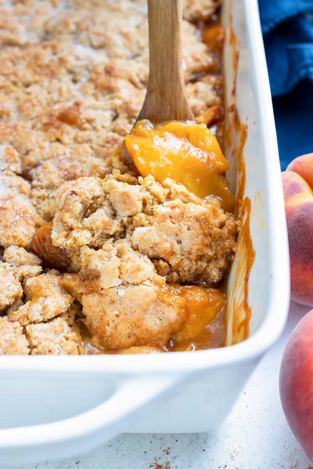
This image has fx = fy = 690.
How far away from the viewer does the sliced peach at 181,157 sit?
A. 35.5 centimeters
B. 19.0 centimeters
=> A.
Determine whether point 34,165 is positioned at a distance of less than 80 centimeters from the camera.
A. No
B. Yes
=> B.
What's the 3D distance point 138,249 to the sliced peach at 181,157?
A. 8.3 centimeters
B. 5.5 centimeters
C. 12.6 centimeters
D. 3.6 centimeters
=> B.
